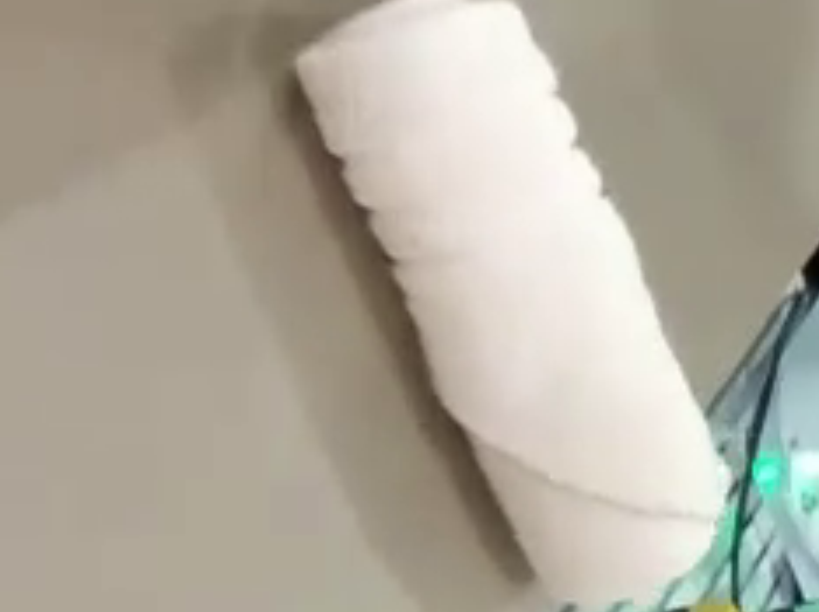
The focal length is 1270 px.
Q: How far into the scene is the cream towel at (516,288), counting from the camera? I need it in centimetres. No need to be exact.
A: 39 centimetres
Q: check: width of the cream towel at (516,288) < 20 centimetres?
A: Yes
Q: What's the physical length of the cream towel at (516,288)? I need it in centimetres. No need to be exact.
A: 21 centimetres
